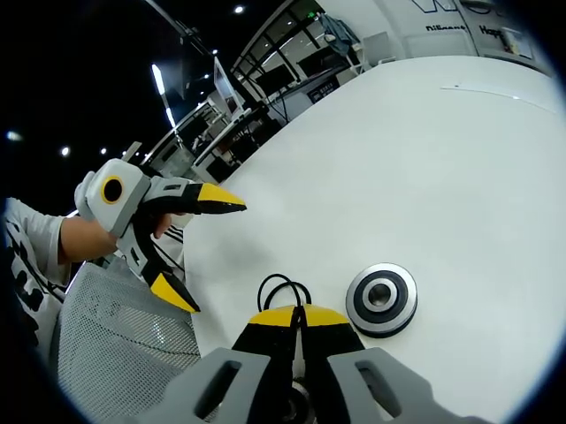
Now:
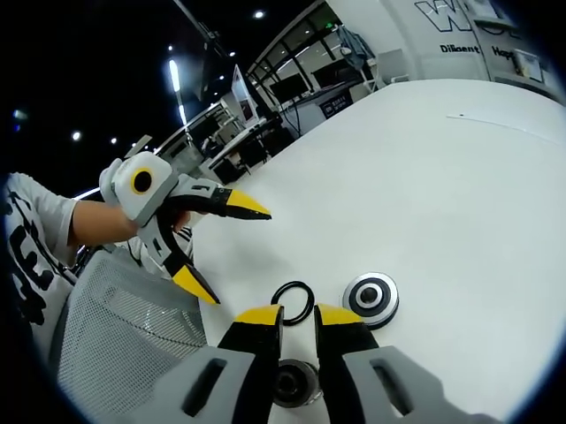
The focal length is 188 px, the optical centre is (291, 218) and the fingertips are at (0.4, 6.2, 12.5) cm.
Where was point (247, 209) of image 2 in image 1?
[219, 202]
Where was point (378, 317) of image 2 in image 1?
[393, 323]
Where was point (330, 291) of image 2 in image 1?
[329, 289]
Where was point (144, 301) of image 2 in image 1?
[137, 314]
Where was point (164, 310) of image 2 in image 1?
[158, 321]
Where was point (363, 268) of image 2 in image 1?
[366, 259]
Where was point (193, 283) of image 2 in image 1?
[170, 291]
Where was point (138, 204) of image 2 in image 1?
[112, 214]
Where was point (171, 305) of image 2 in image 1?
[163, 316]
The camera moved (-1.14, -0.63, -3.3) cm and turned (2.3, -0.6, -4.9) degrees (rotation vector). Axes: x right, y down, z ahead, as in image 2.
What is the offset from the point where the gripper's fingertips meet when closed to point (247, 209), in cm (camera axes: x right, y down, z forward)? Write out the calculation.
Match in image 1: (219, 202)
Lens distortion: small
Corrected for the turn = (219, 202) rotated by (-2.3, 0.6, 4.9) degrees = (223, 204)
Parallax in x = 223 - 247 = -24 px
Pixels from centre = 223 - 291 = -68 px
Depth = (focal length · move right - pixels from centre · move ahead) / parallax = (188 · (-1.14) - (-68) · (-3.3)) / (-24) = (-214.32 - 224.4) / (-24) = -438.72 / (-24) = 18.3 cm
Right of the camera = (x - centre x) · depth / focal length = (247 - 291) · 18.3 / 188 = -4.3 cm
Down from the camera = (y - centre y) · depth / focal length = (209 - 218) · 18.3 / 188 = -0.9 cm
Offset = (right, down, depth) - fingertips = (-4.3, -0.9, 18.3) - (0.4, 6.2, 12.5) = (-4.7, -7.1, 5.8) cm
Would closing now pinch that exact spot? no
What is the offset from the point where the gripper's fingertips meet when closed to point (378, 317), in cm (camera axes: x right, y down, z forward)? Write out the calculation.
Match in image 1: (393, 323)
Lens distortion: too large to triangulate
Depth by eye ≈ 10.4 cm
Right of the camera ≈ 5.8 cm
Down from the camera ≈ 6.7 cm
Offset = (right, down, depth) - fingertips = (5.8, 6.7, 10.4) - (0.4, 6.2, 12.5) = (5.4, 0.5, -2.1) cm
Would closing now pinch that exact spot? no
